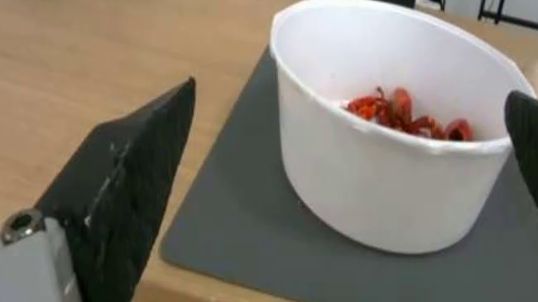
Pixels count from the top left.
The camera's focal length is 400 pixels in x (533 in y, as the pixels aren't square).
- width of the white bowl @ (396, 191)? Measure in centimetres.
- 17.6 centimetres
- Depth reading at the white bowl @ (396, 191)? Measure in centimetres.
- 28.6 centimetres
